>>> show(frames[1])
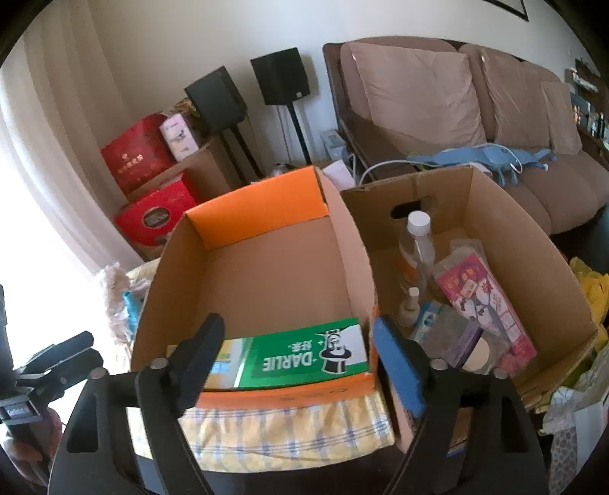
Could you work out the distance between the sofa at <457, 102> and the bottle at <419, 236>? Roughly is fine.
Around 81 cm
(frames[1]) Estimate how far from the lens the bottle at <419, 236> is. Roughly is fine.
Around 26 cm
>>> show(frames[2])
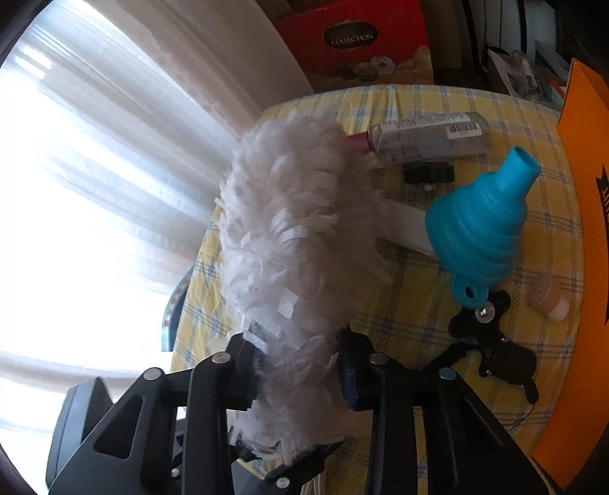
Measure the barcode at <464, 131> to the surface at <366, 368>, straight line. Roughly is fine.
Around 16 cm
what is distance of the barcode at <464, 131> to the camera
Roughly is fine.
Around 11 cm
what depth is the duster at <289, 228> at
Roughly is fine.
Around 9 cm
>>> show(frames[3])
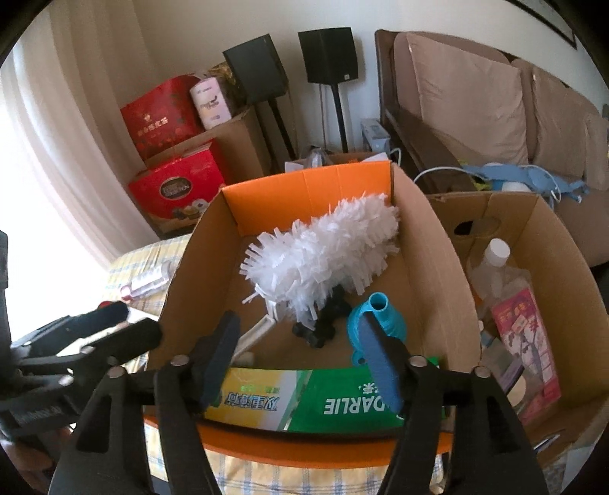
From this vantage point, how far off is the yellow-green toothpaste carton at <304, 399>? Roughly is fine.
Around 16 cm
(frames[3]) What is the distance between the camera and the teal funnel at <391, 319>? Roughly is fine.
Around 18 cm
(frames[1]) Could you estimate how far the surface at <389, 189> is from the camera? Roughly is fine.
Around 33 cm
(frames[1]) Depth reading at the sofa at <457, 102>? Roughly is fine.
Around 61 cm
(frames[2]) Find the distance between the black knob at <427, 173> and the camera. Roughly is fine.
Around 13 cm
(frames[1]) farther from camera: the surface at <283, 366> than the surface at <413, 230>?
Nope
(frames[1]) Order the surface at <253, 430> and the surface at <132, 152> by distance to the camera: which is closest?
The surface at <253, 430>
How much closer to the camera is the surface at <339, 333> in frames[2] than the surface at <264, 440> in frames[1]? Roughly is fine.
9 cm
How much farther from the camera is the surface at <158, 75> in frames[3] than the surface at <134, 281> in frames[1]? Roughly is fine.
19 cm
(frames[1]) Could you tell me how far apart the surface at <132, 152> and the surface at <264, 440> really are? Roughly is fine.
Around 84 cm
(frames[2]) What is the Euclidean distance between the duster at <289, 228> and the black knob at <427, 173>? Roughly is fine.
Around 10 cm
